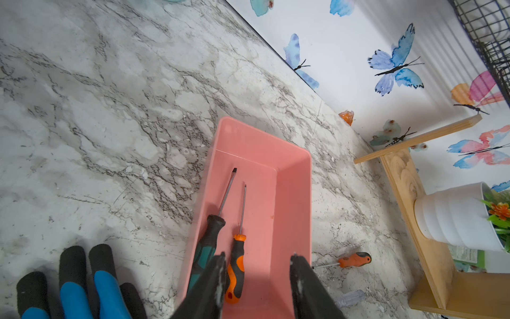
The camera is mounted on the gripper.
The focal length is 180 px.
the orange-and-black screwdriver located at 236,266 lateral position vs fingertips ... left 28 millimeters
the small orange screwdriver located at 358,259 lateral position vs fingertips ... right 210 millimeters
the blue work glove lateral position vs fingertips ... left 129 millimeters
